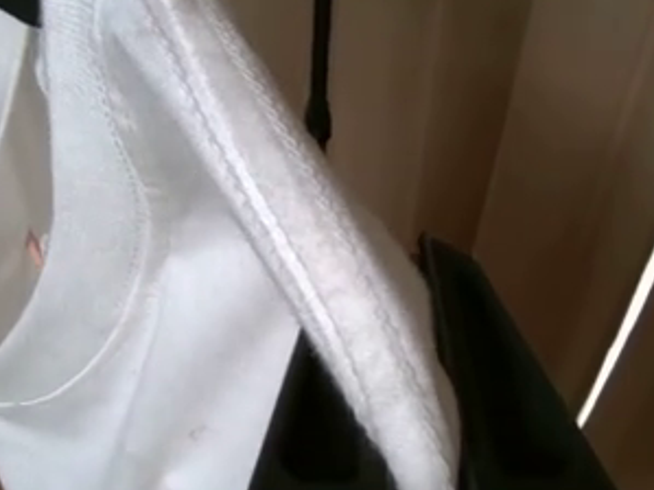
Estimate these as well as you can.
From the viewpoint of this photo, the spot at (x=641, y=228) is eighty-one centimetres away.
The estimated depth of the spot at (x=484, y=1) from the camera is ninety centimetres.
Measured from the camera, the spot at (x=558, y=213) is ninety-four centimetres away.
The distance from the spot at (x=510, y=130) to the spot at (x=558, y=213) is thirteen centimetres.
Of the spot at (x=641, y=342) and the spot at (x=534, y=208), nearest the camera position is the spot at (x=641, y=342).
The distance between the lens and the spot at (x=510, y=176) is ninety-seven centimetres.
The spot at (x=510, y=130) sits ninety-four centimetres from the camera.
